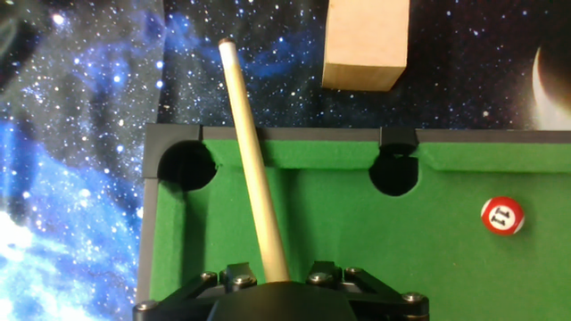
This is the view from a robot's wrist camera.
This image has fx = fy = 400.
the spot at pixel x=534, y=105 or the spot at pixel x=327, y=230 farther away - the spot at pixel x=534, y=105
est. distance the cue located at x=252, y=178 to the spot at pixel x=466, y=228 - 5.9 in
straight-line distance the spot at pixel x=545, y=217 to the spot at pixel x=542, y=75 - 5.3 in
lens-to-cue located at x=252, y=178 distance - 10.0 in
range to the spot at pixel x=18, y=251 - 13.1 in
